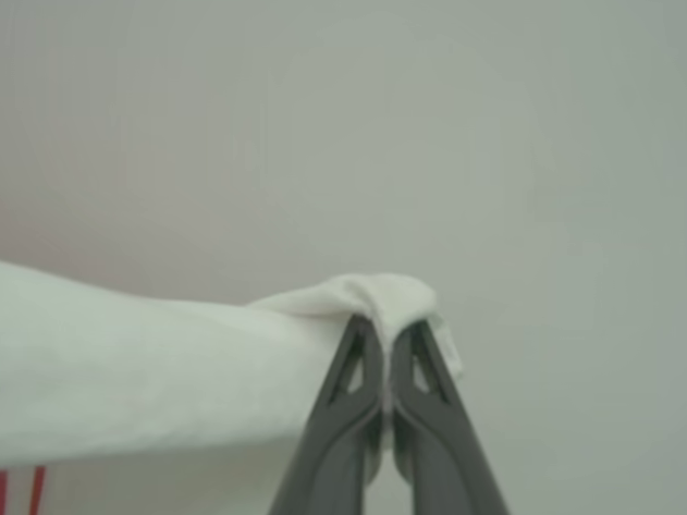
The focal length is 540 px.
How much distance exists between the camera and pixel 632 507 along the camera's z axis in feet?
1.297

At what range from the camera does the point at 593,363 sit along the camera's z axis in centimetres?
36.6

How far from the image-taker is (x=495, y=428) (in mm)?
377

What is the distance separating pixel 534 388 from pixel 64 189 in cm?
33.1

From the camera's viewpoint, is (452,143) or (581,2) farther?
(452,143)

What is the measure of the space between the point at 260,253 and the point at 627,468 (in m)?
0.323

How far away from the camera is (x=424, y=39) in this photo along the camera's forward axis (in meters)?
0.298

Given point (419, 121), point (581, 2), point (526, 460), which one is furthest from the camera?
point (526, 460)

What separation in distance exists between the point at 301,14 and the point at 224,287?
0.543 ft

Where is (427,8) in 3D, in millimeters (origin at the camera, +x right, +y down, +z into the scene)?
(44, -132, 288)

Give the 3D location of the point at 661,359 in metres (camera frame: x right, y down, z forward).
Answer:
(0.231, 0.074, 0.367)

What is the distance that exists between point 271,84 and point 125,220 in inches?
4.73

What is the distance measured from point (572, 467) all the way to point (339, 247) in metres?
0.249

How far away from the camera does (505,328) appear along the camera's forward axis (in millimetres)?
358

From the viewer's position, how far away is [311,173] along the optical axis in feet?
1.090

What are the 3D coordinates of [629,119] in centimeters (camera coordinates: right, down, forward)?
(16.9, -8.2, 30.8)

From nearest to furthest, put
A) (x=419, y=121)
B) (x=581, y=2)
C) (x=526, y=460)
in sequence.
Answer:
(x=581, y=2) < (x=419, y=121) < (x=526, y=460)

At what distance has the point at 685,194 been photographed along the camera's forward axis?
0.331 metres

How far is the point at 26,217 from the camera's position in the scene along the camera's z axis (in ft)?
1.089

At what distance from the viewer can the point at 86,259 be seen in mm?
338

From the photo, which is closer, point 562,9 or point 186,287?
point 562,9

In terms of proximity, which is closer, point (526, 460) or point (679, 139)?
point (679, 139)

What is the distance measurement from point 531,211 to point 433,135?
0.268 feet
